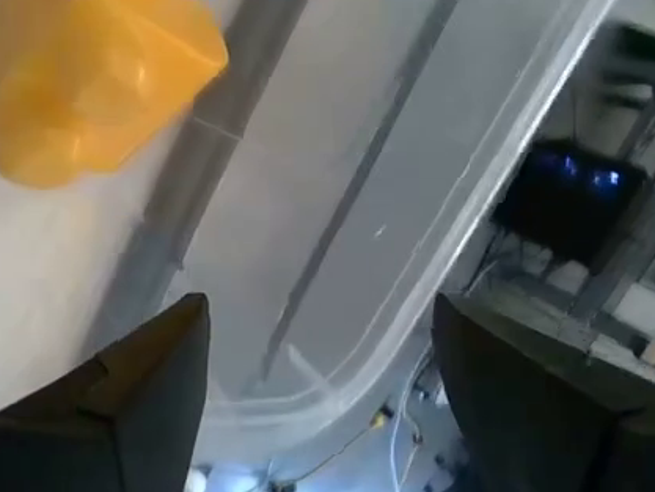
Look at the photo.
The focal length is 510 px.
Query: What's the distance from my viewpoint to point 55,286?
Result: 22.8 cm.
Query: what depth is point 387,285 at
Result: 14.4 cm.
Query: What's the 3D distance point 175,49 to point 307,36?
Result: 11.8 cm.
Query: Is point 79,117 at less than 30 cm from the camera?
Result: Yep.
